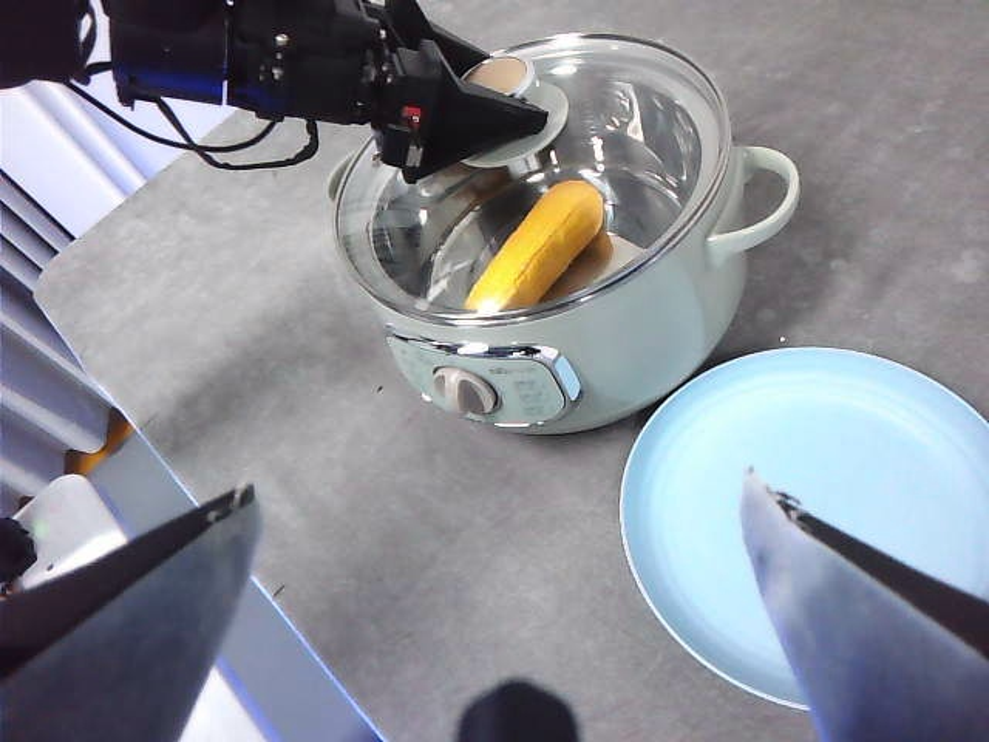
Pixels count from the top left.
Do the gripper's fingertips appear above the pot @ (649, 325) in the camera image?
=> no
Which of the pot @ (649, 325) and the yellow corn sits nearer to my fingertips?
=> the pot
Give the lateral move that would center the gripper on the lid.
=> 0.087 m to the right
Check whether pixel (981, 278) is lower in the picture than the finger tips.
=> no
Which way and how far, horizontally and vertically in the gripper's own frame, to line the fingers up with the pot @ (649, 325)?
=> 0.079 m to the right; 0.043 m down
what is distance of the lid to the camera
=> 0.468 m
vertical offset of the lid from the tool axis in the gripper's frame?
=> 0.046 m up
